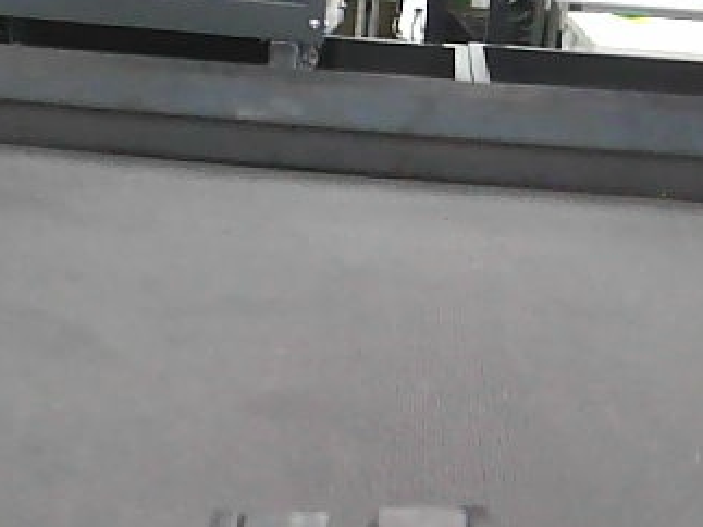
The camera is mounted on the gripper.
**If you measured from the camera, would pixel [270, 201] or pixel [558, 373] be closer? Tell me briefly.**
Pixel [558, 373], by the look of it.

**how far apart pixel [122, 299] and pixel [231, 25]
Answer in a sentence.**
It's about 40.5 in.

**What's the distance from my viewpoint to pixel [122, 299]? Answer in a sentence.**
It's about 27.1 in away.

